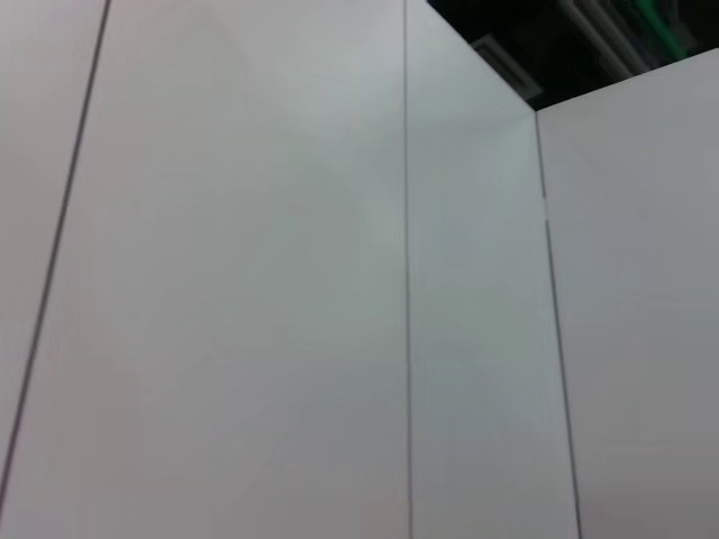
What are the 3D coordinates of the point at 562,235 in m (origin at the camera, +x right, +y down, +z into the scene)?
(0.350, -0.063, 1.145)

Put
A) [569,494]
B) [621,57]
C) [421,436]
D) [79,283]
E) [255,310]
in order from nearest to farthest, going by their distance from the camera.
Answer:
[79,283] → [255,310] → [421,436] → [569,494] → [621,57]

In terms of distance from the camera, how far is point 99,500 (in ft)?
1.441

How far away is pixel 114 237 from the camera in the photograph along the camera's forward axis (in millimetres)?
496

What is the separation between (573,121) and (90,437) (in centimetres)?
103.4

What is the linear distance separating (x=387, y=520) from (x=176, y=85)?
44.1 centimetres

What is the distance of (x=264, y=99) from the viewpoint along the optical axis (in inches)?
26.34

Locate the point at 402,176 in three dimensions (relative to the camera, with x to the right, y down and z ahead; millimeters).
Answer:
(63, -119, 844)

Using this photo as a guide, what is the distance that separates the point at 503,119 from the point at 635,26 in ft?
6.912

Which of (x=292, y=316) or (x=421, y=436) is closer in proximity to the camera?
(x=292, y=316)

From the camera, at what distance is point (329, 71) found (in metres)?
0.772

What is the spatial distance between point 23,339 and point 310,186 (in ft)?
1.102

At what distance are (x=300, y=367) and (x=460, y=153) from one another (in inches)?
19.49

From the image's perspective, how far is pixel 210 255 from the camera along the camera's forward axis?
564 mm

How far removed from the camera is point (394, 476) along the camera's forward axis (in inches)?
26.85

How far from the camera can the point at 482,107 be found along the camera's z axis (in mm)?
1091

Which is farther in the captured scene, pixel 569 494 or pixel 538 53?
pixel 538 53

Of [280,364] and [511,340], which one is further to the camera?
[511,340]

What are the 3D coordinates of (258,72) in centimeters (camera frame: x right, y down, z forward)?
(-9.1, -19.7, 67.3)

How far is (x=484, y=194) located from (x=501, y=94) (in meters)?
0.244

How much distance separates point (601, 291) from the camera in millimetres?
1063

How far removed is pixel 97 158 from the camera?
0.502 metres

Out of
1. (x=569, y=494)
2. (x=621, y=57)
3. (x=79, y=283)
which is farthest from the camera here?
(x=621, y=57)
